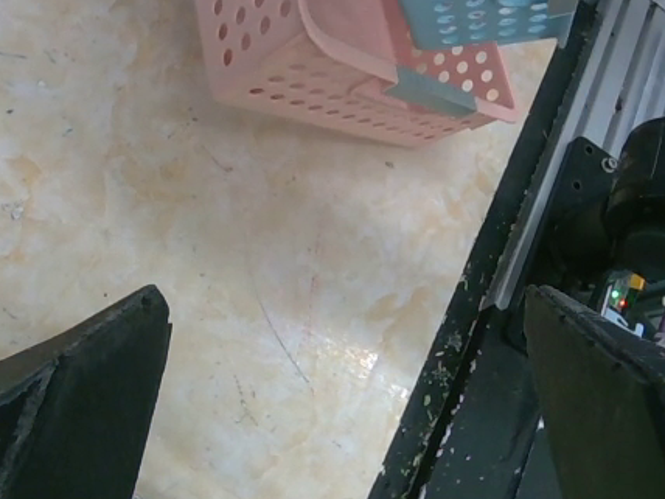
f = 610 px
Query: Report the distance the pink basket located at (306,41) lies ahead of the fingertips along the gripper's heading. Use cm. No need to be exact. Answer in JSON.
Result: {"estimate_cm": 14}
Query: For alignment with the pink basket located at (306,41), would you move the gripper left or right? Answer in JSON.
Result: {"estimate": "left"}
